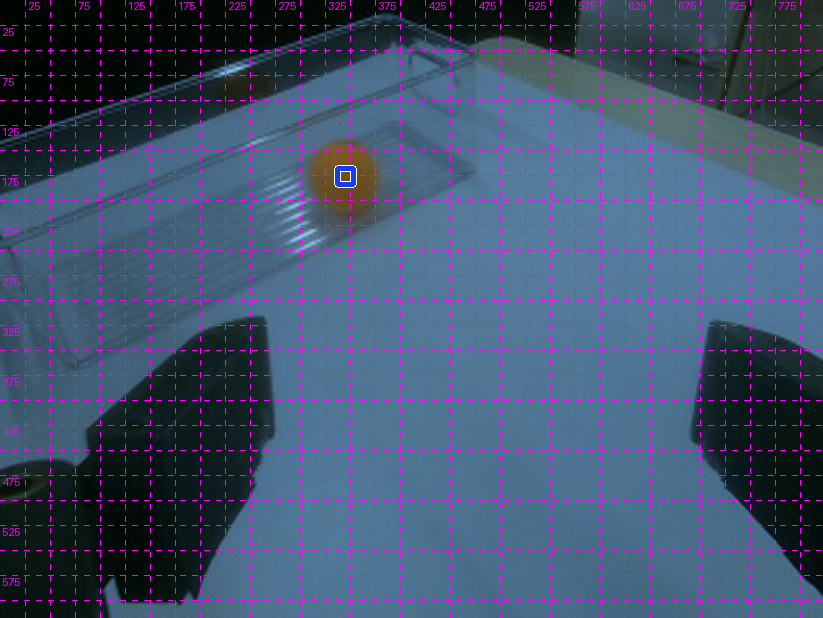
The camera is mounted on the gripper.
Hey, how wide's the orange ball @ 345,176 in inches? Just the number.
1.5

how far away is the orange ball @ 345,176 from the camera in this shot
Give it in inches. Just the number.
11.6

